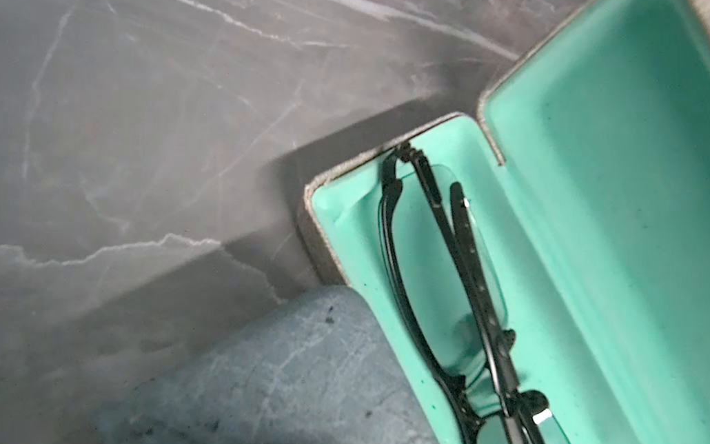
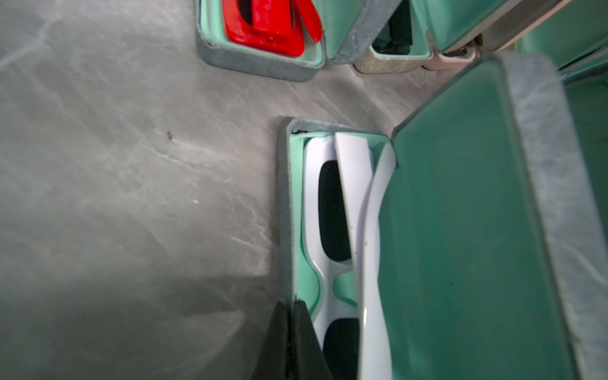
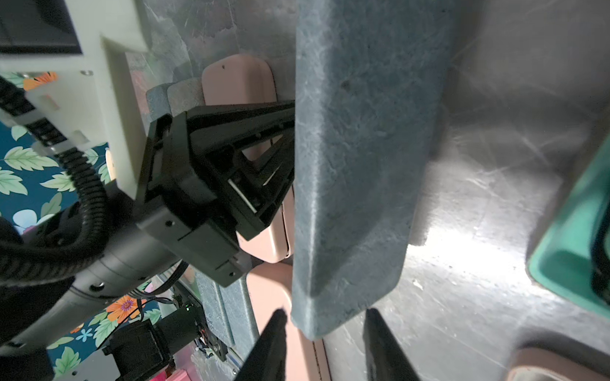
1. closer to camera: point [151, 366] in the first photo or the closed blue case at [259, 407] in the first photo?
closed blue case at [259, 407] in the first photo
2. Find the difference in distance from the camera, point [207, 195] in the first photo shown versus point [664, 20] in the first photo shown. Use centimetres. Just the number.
3.7
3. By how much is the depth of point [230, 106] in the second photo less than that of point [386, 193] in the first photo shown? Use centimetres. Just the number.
2.5
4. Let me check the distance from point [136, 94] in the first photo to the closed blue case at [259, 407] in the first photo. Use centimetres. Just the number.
9.5
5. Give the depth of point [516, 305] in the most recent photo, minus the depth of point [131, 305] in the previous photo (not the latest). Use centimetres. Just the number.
4.9
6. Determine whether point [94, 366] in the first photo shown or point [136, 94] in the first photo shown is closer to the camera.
point [94, 366] in the first photo shown
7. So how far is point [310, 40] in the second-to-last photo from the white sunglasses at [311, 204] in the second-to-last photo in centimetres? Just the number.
8.4
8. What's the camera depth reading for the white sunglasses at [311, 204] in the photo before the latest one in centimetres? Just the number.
10.0
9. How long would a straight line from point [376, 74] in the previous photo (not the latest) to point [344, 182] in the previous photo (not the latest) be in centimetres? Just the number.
10.1
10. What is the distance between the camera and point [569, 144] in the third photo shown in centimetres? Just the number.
9.9
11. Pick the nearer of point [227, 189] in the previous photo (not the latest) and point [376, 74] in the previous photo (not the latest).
point [227, 189] in the previous photo (not the latest)
